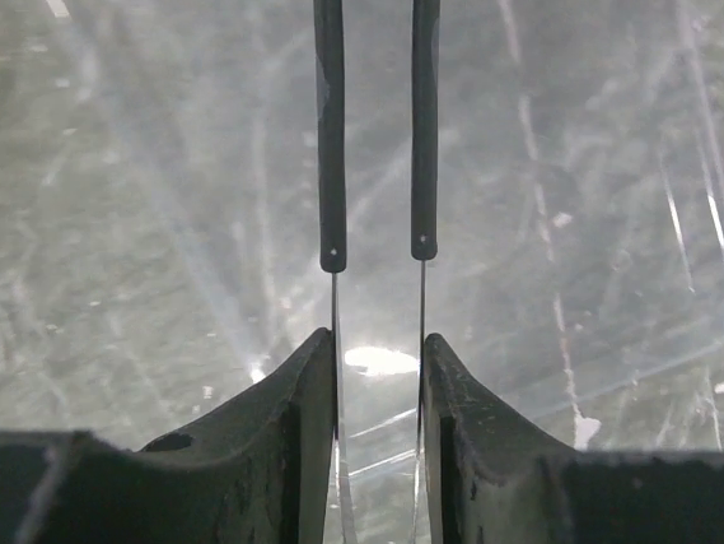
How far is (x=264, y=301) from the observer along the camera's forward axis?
28.4 cm

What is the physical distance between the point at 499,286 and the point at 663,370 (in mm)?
109

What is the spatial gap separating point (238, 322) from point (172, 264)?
0.04m

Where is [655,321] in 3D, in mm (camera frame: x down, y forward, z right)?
(27, 283, 158)

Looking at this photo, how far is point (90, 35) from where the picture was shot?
0.808 feet

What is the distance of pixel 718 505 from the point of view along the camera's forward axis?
31 millimetres

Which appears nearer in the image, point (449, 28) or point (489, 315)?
point (449, 28)

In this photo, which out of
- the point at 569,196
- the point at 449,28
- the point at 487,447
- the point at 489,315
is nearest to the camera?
the point at 487,447

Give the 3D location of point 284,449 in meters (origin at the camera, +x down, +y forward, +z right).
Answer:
(0.026, 0.083, -0.011)

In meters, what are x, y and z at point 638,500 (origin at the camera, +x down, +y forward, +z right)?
(0.014, 0.031, 0.016)

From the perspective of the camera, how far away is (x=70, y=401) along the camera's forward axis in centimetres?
30.5

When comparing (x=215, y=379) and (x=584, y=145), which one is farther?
(x=215, y=379)

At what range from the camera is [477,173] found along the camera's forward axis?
0.855ft

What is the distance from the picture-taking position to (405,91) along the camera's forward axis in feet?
0.82

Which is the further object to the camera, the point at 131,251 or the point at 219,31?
the point at 131,251

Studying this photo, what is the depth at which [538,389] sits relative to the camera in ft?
0.97

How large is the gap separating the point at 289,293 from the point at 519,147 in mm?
134

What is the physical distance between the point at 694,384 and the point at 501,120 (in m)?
0.19

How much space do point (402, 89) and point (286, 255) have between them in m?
0.10

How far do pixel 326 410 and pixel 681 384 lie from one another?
0.843ft

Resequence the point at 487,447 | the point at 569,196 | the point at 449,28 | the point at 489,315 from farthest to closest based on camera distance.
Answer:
the point at 489,315 > the point at 569,196 > the point at 449,28 > the point at 487,447

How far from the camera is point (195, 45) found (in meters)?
0.25

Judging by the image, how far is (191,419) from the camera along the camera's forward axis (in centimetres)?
30.7
